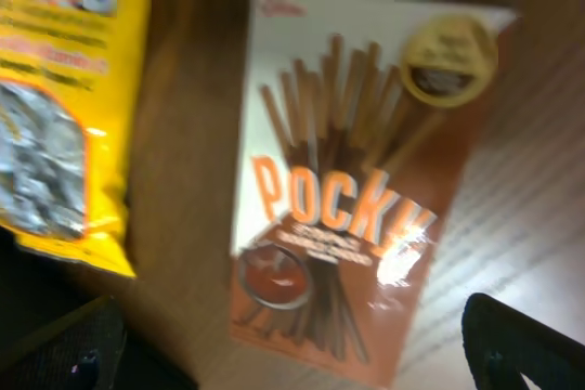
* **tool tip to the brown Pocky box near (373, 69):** 7.8 centimetres
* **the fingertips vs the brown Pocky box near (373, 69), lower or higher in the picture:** lower
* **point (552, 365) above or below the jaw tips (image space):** below
